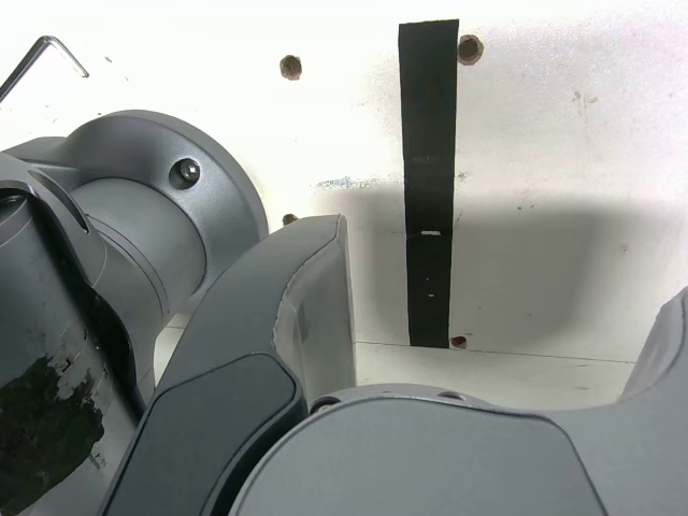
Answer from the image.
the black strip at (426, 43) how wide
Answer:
1.9 centimeters.
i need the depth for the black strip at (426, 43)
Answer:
14.4 centimeters.
